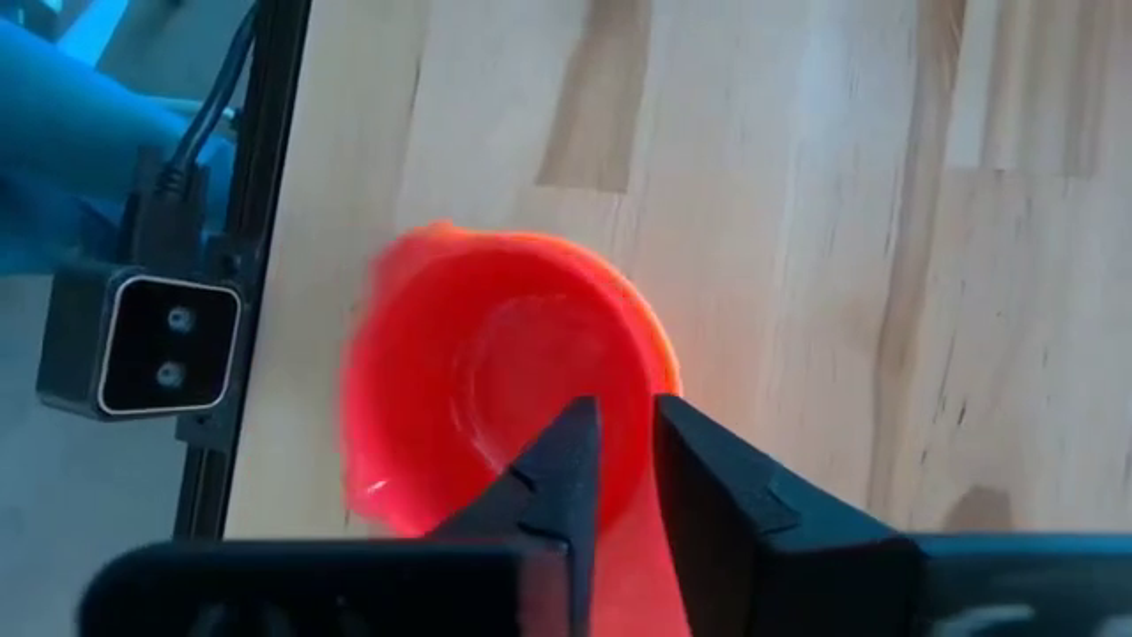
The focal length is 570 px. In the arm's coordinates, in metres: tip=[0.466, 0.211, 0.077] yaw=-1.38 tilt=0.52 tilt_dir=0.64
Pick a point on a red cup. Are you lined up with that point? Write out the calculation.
Red cup: pixel (508, 328)
Spot straight below the gripper: (667, 402)
Gap right in the image ≈ -0.043 m
Gap up in the image ≈ 0.023 m
Image right, in the arm's axes = (cos(yaw), sin(yaw)) = (cos(-1.38), sin(-1.38)) = (0.190, -0.982)
Image up, in the arm's axes = (-sin(yaw), cos(yaw)) = (0.982, 0.190)
Move = gap right × image right + gap up × image up = -0.043 × (0.190, -0.982) + 0.023 × (0.982, 0.190) = (0.014, 0.047) m
New position = tip + move = (0.466, 0.211) + (0.014, 0.047) = (0.480, 0.258) m
Length of the move = √(0.014² + 0.047²) = 0.049 m
Lined up (within 0.02 m)? 0.049 ≥ 0.02, so no
